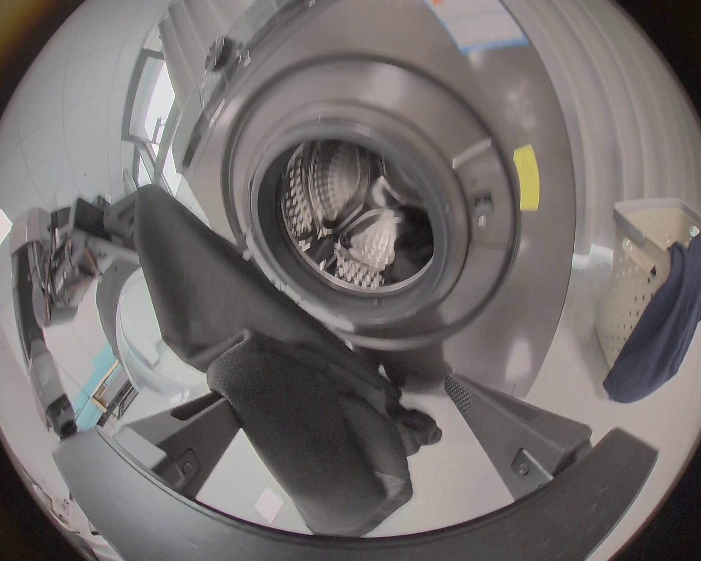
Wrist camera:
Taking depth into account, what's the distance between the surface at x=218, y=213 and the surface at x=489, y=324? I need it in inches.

20.3

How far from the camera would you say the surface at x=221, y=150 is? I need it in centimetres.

22.8

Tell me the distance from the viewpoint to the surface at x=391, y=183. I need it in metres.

0.429

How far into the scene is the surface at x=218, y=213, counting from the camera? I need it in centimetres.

32.8

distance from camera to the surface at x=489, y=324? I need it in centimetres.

22.9

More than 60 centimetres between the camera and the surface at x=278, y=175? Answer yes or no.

no

